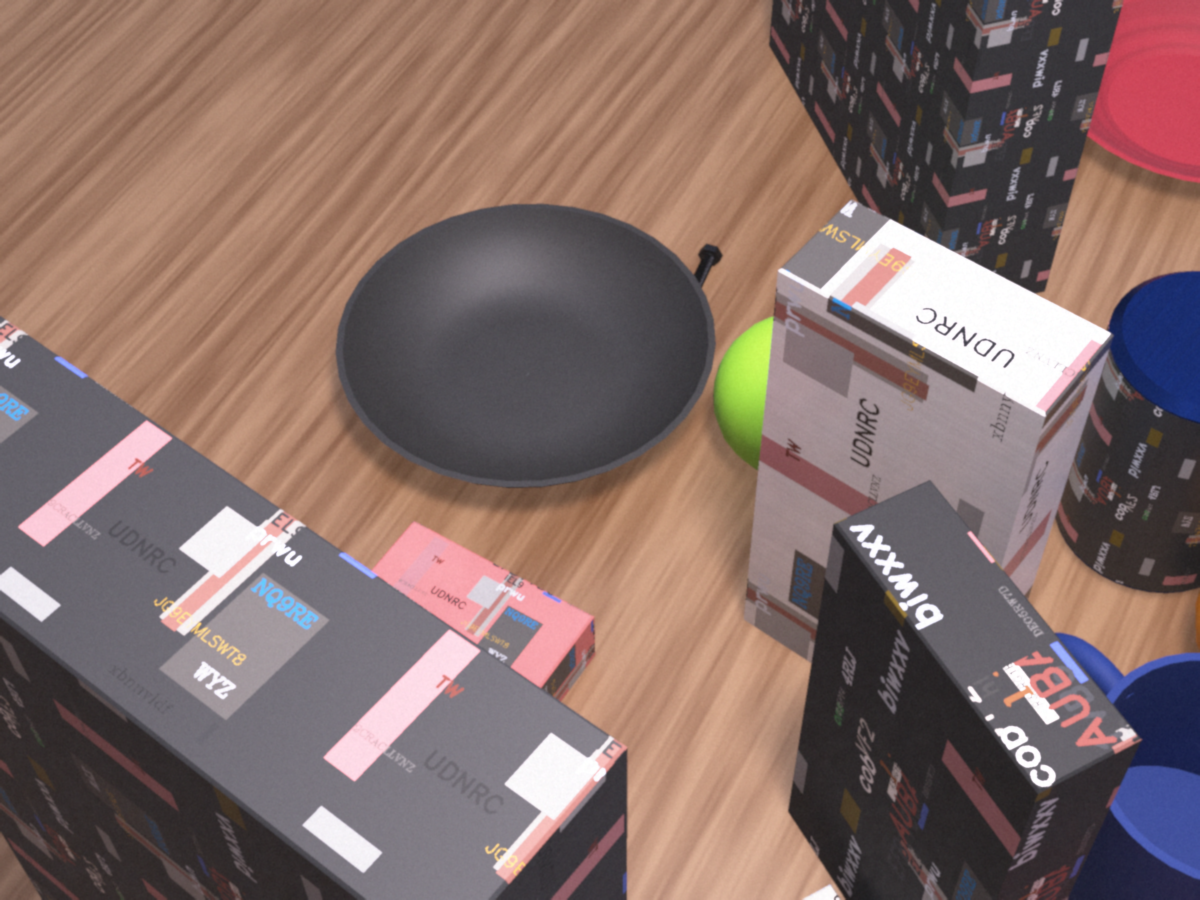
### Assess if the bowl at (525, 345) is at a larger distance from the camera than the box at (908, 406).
Yep

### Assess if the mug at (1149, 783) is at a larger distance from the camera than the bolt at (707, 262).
Nope

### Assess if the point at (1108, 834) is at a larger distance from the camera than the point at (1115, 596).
Nope

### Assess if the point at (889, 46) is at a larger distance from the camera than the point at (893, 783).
Yep

